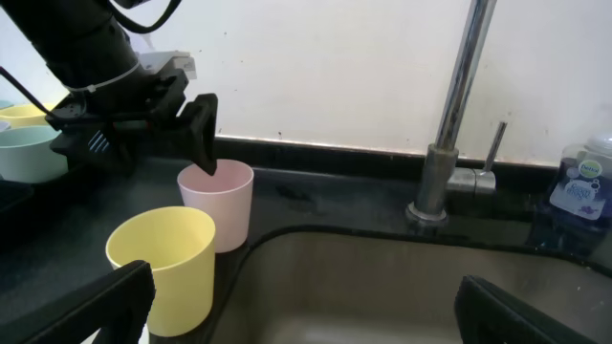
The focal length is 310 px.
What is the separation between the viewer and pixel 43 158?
0.38 metres

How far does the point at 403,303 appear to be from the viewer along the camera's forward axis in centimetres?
38.4

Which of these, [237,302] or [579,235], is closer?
[237,302]

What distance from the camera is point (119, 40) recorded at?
23.2cm

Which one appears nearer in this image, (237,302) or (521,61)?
(237,302)

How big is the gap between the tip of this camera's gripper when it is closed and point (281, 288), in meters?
0.29

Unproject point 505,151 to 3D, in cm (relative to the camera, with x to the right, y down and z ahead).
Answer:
(31.0, -3.7, 48.1)

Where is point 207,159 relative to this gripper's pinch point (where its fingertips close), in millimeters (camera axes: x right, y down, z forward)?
(-95, -50, 205)

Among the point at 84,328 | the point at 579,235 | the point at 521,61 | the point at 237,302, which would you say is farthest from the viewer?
the point at 521,61

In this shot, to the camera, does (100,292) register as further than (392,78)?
No

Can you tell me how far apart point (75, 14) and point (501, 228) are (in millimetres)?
485

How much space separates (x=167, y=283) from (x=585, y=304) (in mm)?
434

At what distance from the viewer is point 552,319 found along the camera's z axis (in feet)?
0.22

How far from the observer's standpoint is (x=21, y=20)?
0.19 meters

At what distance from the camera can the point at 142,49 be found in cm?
47.7

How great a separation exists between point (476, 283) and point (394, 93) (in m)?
0.42

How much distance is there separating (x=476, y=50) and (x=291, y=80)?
0.25m

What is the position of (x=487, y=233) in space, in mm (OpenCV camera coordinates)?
(232, 74, 396)

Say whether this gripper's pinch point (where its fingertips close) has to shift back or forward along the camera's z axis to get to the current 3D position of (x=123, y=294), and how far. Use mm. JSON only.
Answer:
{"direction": "back", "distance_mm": 17}

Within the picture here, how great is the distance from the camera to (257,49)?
459 mm

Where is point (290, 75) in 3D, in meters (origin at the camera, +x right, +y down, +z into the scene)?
(-0.022, -0.151, 0.470)

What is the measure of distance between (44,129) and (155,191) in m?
0.16

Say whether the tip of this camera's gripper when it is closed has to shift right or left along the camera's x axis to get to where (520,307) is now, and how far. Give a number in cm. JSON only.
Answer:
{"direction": "right", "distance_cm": 5.1}

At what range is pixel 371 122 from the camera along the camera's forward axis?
488mm

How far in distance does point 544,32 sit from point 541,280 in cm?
31.9

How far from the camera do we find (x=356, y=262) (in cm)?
38.7

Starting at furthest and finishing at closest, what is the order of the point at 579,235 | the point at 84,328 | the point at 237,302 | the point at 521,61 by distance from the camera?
the point at 521,61 > the point at 579,235 > the point at 237,302 > the point at 84,328
